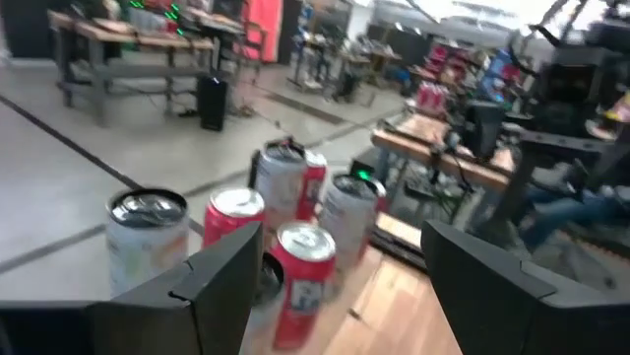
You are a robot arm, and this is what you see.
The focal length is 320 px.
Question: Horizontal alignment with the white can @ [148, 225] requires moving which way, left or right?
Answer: Left

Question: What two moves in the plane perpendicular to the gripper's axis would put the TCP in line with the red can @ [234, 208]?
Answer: 9.3 cm left / 8.0 cm down

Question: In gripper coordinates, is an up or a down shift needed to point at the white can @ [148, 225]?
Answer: Down

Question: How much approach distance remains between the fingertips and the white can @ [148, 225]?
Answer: 10.0 cm

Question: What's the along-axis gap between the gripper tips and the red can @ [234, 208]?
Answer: 19.4 cm

